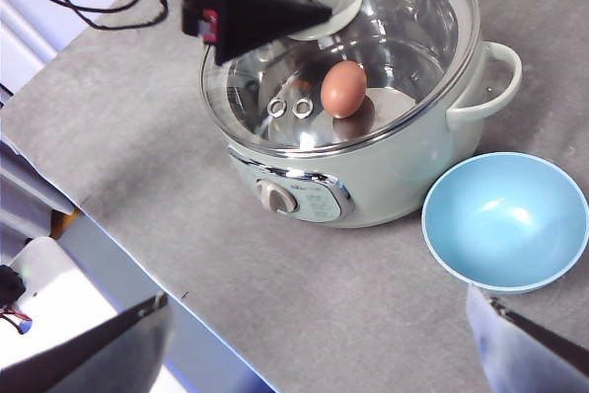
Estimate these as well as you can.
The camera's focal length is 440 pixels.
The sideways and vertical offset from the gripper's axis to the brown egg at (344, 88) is 21 mm to the right and 36 mm up.
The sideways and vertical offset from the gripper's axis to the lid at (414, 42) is 89 mm to the right and 75 mm up.
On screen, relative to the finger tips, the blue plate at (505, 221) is higher.
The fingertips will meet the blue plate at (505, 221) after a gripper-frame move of 158 mm to the right, 69 mm down and 242 mm forward.
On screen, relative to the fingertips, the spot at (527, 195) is higher.
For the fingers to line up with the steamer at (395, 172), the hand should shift 56 mm to the right.
